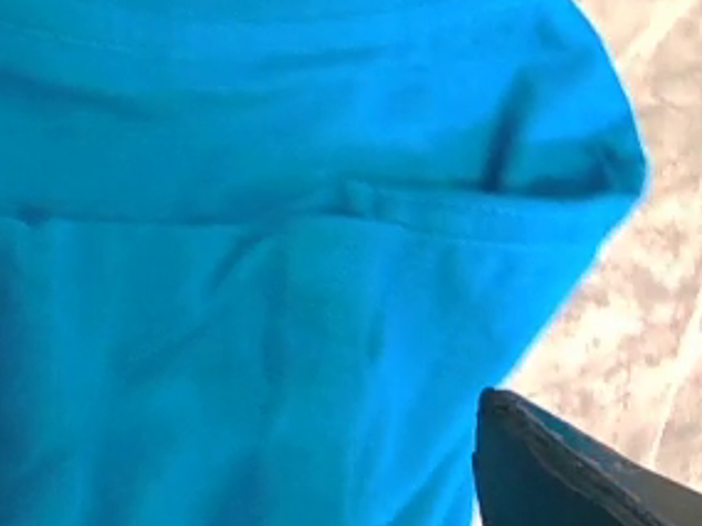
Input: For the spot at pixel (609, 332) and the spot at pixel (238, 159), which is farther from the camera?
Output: The spot at pixel (609, 332), I'd say.
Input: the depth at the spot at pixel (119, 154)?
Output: Roughly 16.7 cm from the viewpoint.
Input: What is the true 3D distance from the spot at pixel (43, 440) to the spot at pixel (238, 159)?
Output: 6.4 cm or so.
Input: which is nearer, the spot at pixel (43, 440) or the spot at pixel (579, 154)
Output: That's the spot at pixel (43, 440).
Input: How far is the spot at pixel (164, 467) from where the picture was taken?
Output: About 18.0 cm.
